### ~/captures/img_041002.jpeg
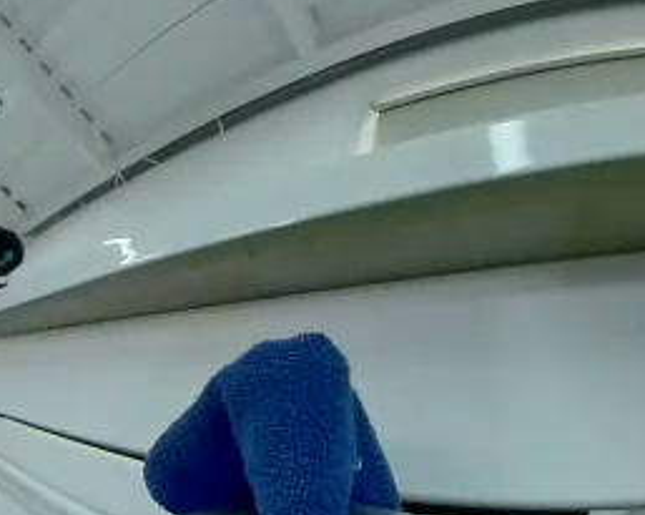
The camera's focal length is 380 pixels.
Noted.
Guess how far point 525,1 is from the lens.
Roughly 156 cm from the viewpoint.
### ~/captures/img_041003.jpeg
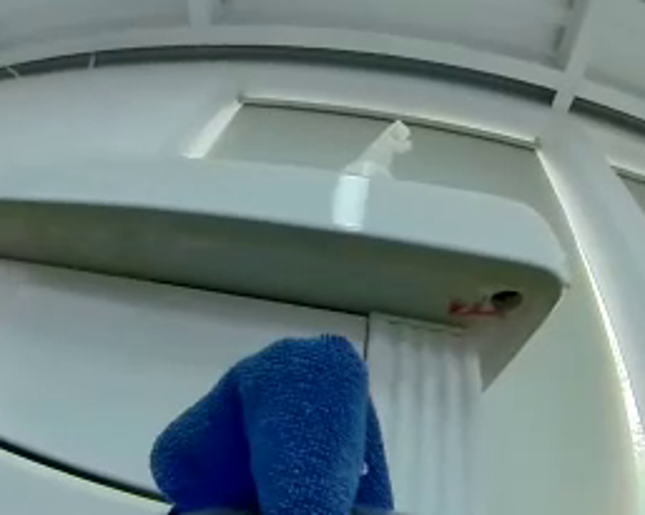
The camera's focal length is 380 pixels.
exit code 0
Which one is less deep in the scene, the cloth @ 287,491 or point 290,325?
The cloth @ 287,491, I think.
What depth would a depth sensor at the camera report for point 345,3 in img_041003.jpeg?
186 cm from the camera.
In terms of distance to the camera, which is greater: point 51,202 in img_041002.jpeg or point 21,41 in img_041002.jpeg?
It's point 51,202 in img_041002.jpeg.
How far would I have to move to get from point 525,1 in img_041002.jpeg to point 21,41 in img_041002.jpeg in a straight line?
Looks like 331 cm.
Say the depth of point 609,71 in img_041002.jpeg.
Estimated at 140 cm.
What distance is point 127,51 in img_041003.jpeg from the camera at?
Roughly 201 cm from the viewpoint.
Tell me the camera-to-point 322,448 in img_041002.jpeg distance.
I'd say 9 cm.
